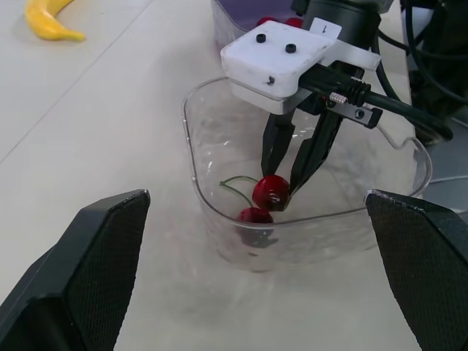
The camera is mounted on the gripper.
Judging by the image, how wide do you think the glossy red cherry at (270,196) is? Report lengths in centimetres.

I'd put it at 2.8 cm.

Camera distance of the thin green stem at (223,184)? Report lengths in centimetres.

Close to 28.1 cm.

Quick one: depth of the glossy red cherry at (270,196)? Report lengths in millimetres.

Estimated at 246 mm.

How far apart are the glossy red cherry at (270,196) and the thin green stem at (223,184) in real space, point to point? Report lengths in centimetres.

Looks like 5.1 cm.

